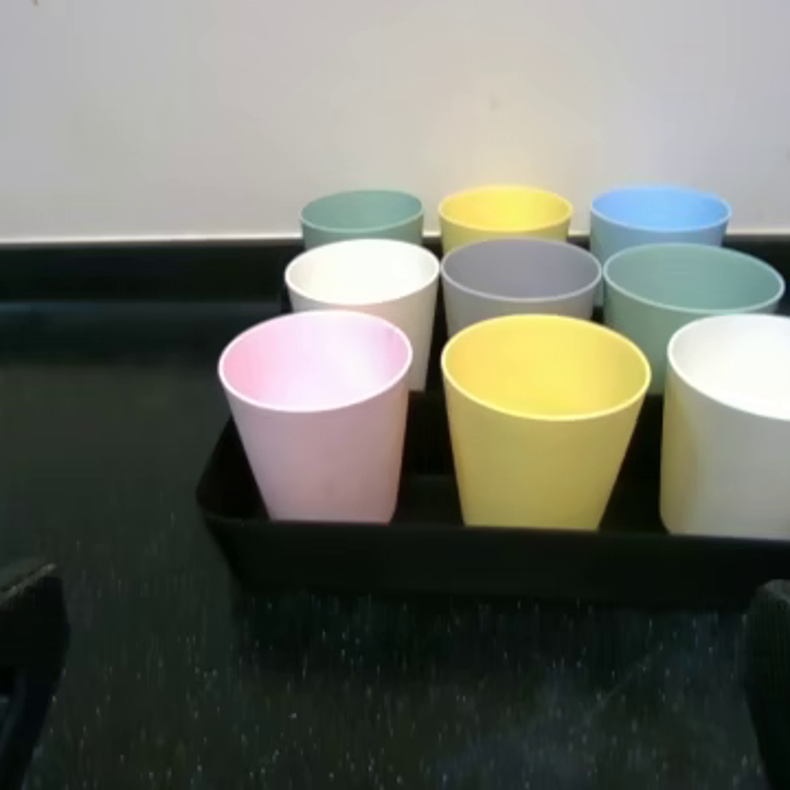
Should the black tray at (628, 562) go left or right if it is to be horizontally centred in this photo?
=> left
From the grey cup at (505, 275), is the black tray at (628, 562) down or up in the frame?
=> down
In the robot's view, is the yellow cup at (545, 371) wider than 14 cm?
=> No.
In the picture, is the pink cup at (317, 365) further left or further right than the yellow cup at (545, 371)?
=> left
Is the pink cup at (317, 365) too wide for the fingers, given they open to 3.7 cm?
=> Yes.
